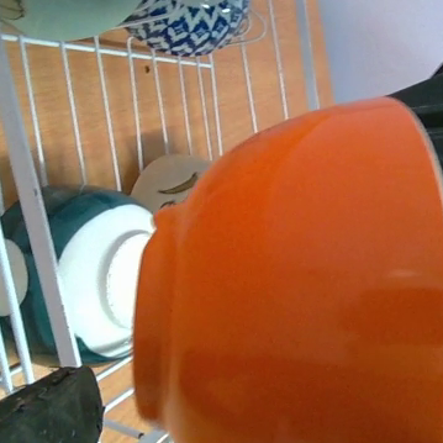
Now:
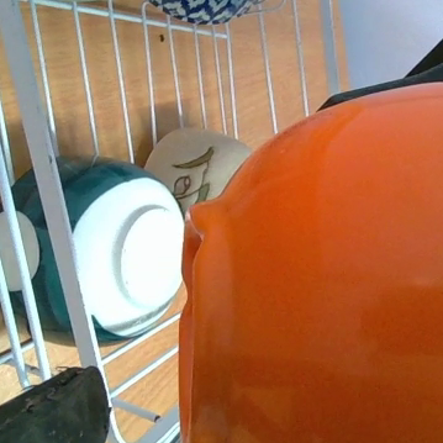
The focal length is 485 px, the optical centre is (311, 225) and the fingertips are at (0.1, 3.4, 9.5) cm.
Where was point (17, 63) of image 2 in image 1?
[4, 97]
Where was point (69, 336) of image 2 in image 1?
[55, 358]
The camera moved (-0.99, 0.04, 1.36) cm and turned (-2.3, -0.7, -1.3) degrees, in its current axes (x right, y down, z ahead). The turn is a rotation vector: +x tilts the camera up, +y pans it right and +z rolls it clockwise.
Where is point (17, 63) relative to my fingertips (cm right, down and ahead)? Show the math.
Same point in image 1: (4, 97)
Lens distortion: small
Without the rotation = (4, 97) rotated by (2.3, 0.7, 1.3) degrees = (12, 70)
Parallax in y = 70 - 63 = 7 px, too small to triangulate
Estimated depth ≈ 16.1 cm
Right of the camera ≈ -9.9 cm
Down from the camera ≈ -5.5 cm
Offset = (right, down, depth) - fingertips = (-9.9, -5.5, 16.1) - (0.1, 3.4, 9.5) = (-10.0, -8.9, 6.6) cm
Would the fingertips close on that exact spot? no
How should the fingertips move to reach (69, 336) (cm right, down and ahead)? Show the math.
Same point in image 1: (55, 358)
Lens distortion: small
Without the rotation = (55, 358) rotated by (2.3, 0.7, 1.3) degrees = (62, 331)
Parallax in x = 62 - 69 = -7 px, too small to triangulate
Estimated depth ≈ 24.7 cm
Right of the camera ≈ -12.5 cm
Down from the camera ≈ 5.7 cm
Offset = (right, down, depth) - fingertips = (-12.5, 5.7, 24.7) - (0.1, 3.4, 9.5) = (-12.6, 2.3, 15.2) cm
Would the fingertips close on that exact spot? no
